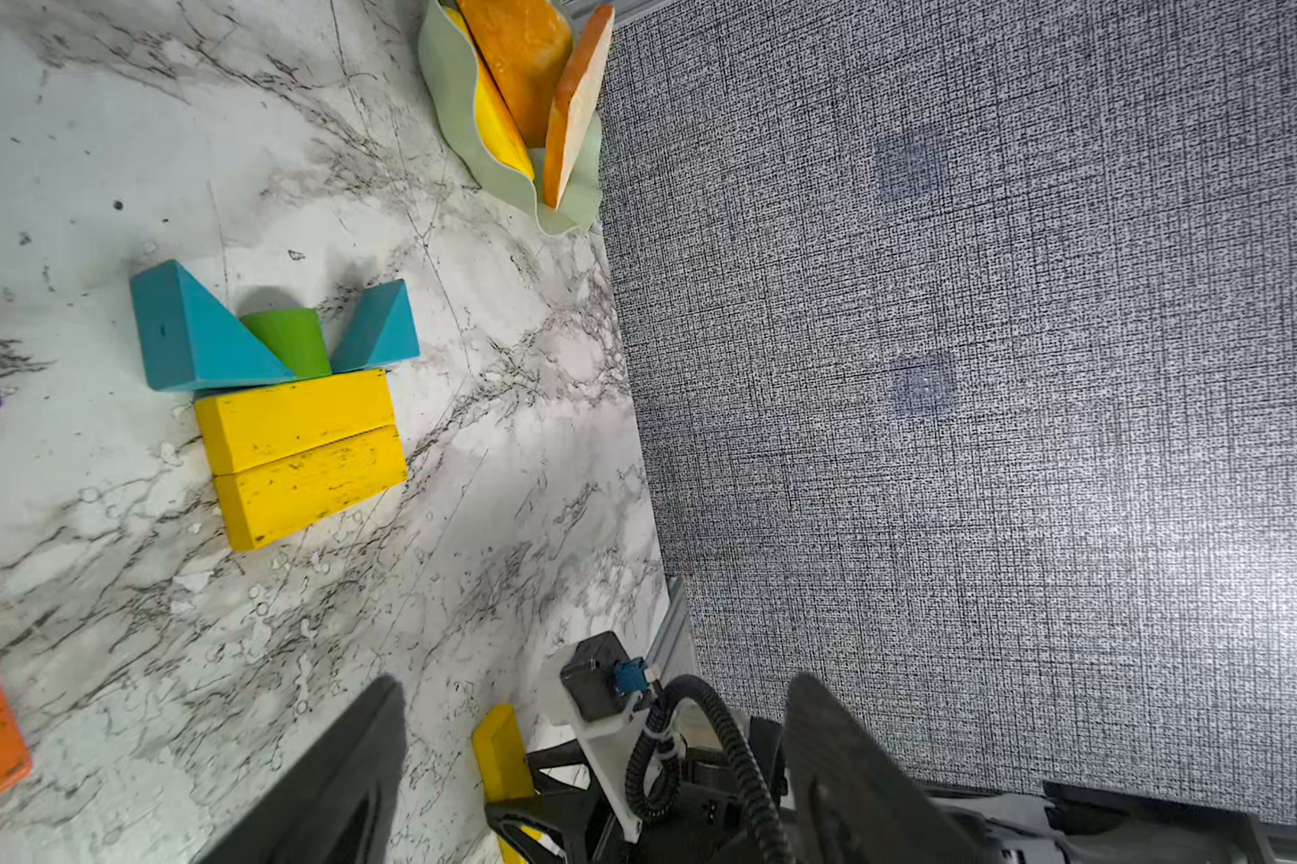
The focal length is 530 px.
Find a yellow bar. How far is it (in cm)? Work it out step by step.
Pixel: (282, 497)
Edges: (223, 516), (404, 462)
Span in pixels = √((404 − 223)² + (516 − 462)²) = 189 px
Real span ≈ 8.6 cm
Distance from the camera = focal length × real span / span in pixels = 530 × 8.6 / 189 = 24.1 cm
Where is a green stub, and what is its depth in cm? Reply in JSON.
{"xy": [287, 328], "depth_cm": 23.1}
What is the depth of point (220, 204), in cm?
22.6
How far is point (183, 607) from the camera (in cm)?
19.6
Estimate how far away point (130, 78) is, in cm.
20.0
